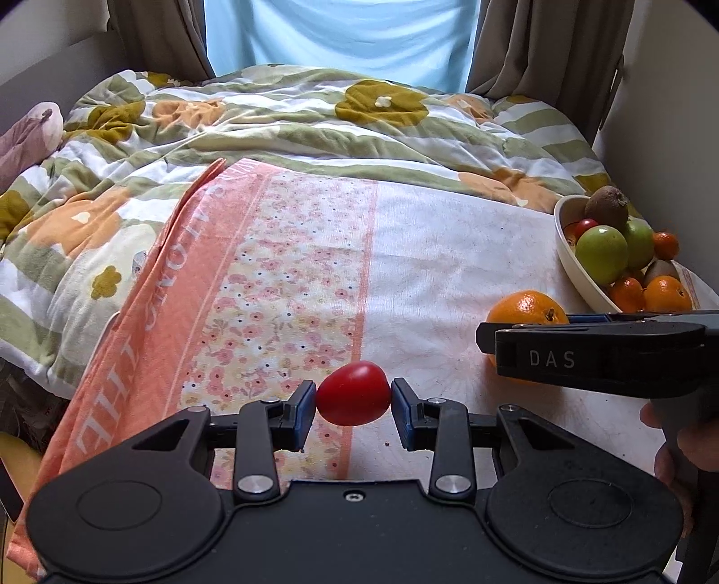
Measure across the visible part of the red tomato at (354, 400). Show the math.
Real size ~ 2.7 cm
Endpoints: (343, 366), (362, 424)
Size in the image = sqrt((362 - 343)**2 + (424 - 366)**2) = 61 px
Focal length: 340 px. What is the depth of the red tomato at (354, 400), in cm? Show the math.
Distance from the camera = focal length * real size / size in the image = 340 * 2.7 / 61 = 15.0 cm
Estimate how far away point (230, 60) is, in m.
1.12
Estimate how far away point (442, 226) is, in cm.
29.1
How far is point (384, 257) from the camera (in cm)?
26.2
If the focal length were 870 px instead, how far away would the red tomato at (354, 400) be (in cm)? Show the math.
Distance from the camera = focal length * real size / size in the image = 870 * 2.7 / 61 = 38.5 cm
